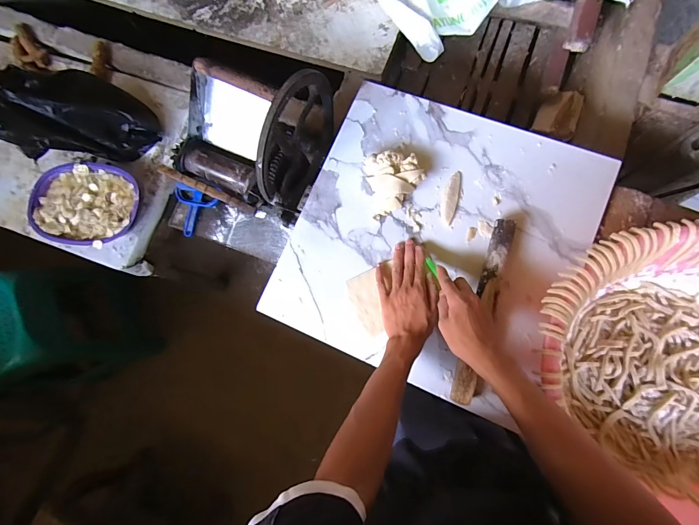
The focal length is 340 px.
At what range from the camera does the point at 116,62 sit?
42.94 inches

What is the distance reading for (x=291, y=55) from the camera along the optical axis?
3.194 ft

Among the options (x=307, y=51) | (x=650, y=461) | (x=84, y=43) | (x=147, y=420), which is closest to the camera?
(x=650, y=461)

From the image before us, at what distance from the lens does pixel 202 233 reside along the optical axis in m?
0.938

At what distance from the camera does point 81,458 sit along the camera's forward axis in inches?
49.13

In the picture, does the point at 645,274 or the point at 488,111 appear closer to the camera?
the point at 645,274

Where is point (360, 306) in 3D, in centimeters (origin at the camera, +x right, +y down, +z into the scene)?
(2.0, 7.8, 60.5)

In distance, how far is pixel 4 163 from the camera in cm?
108.8

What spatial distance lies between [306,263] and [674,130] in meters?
0.917

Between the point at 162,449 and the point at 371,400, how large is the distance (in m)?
1.432

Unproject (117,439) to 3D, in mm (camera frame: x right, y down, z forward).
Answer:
(-876, 672, 1345)

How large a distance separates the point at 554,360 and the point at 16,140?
3.890 feet

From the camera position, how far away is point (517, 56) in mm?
1057

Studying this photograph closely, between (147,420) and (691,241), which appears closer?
(691,241)

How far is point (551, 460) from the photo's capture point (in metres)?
0.356

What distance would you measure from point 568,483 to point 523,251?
13.89 inches

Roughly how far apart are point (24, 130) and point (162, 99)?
1.132ft

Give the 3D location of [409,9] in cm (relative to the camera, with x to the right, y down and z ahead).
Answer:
(15.1, -63.0, 84.3)

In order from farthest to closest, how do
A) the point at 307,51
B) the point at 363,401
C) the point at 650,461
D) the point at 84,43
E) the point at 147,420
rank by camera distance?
the point at 147,420 > the point at 84,43 > the point at 307,51 > the point at 650,461 > the point at 363,401

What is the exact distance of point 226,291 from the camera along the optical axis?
1539 millimetres

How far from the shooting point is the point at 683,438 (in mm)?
493

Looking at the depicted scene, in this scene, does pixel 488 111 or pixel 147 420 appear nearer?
pixel 488 111

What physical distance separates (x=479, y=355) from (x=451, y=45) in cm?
108.0
